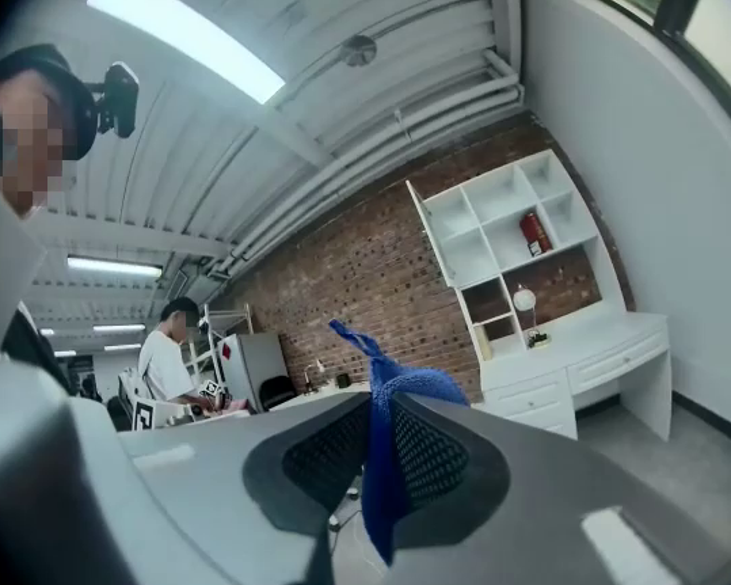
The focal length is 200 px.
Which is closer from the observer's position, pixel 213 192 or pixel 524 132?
pixel 524 132

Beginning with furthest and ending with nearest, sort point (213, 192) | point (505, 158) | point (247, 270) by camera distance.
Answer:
point (247, 270)
point (213, 192)
point (505, 158)

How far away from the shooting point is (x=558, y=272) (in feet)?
3.632

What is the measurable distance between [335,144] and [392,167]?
1.935 ft

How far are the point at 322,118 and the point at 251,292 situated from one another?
7.671 ft

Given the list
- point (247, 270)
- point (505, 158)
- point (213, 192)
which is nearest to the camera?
point (505, 158)

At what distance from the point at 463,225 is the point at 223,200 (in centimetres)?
239.1

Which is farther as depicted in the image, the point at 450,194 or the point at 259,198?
the point at 259,198

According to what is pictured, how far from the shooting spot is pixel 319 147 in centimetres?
167.6

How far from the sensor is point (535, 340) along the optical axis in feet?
3.261

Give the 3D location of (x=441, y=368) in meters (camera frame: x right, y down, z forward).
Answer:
(0.599, 0.609, 1.510)

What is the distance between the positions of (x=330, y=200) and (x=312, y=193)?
0.182m

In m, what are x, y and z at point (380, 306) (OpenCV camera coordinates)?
(0.130, 0.119, 1.797)

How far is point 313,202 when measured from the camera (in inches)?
75.37

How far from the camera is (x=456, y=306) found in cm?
147.5

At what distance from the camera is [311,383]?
2.187 m

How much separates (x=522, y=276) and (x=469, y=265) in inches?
15.96

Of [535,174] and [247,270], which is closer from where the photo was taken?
[535,174]

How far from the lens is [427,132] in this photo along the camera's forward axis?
135.5cm

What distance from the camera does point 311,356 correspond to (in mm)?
2182

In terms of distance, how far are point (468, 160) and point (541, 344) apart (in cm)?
151.6

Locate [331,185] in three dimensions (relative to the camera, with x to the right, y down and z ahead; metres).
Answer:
(-0.321, -0.978, 1.767)

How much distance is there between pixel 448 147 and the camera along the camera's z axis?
152.2cm
